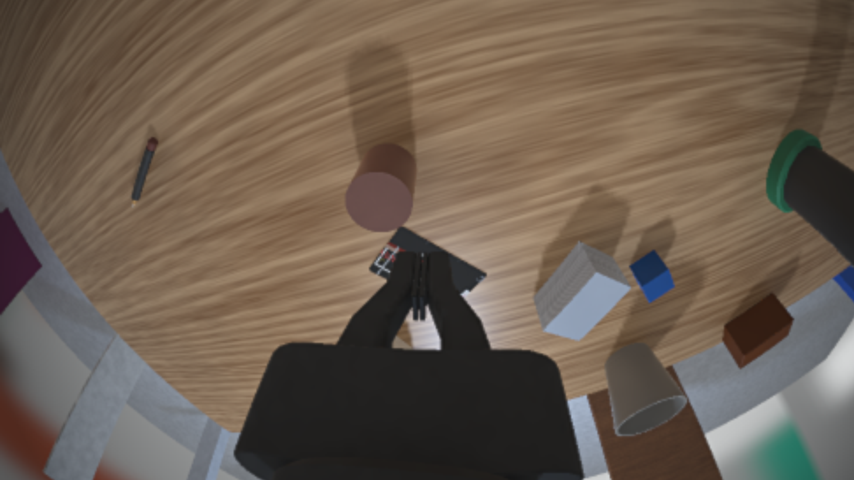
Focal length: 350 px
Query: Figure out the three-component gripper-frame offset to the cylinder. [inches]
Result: 1.0 left, 0.5 up, 2.1 forward
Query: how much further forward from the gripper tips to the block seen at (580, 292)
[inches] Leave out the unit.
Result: 2.6
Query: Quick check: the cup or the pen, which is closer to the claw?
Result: pen
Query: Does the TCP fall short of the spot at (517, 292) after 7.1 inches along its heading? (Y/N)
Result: N
